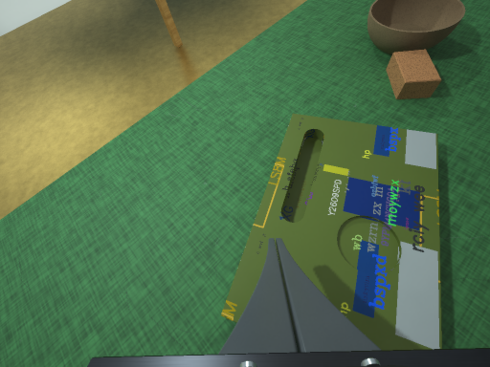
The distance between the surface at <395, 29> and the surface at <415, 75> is 6.3 centimetres.
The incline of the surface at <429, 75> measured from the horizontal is 1 deg.
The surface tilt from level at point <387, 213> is 0 deg.
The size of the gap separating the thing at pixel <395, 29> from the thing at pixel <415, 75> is 0.8 centimetres.
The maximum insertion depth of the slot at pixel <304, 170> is 1.3 centimetres.
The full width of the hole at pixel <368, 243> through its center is 4.2 centimetres.
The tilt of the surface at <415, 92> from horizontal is 90 deg.
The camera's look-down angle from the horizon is 60 deg.
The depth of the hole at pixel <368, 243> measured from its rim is 0.3 centimetres.
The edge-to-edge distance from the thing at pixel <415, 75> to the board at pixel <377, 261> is 5.5 centimetres.
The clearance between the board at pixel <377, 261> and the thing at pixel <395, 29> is 11.7 centimetres.
